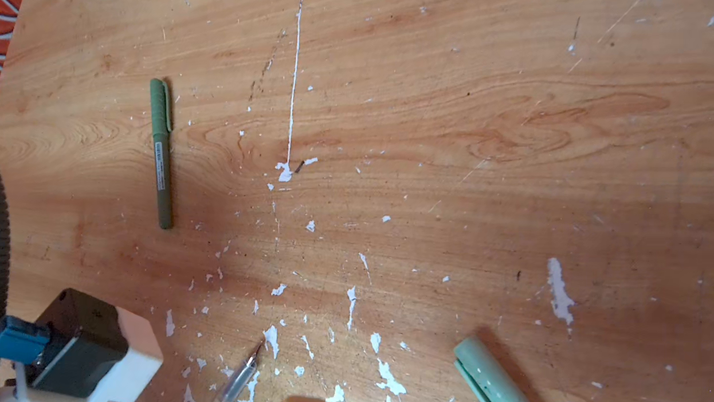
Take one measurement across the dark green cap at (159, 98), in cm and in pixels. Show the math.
Real span ≈ 5.2 cm
Edges: (158, 79), (163, 134)
Span in pixels = √((163 - 158)² + (134 - 79)²) = 55 px
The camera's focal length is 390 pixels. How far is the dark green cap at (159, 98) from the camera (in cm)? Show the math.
Depth = focal length · real span / span in pixels = 390 · 5.2 / 55 = 36.9 cm
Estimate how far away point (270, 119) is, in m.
0.288
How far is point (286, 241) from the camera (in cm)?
25.8
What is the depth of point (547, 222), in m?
0.185
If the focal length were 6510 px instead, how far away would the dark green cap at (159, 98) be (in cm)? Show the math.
Depth = focal length · real span / span in pixels = 6510 · 5.2 / 55 = 615.5 cm
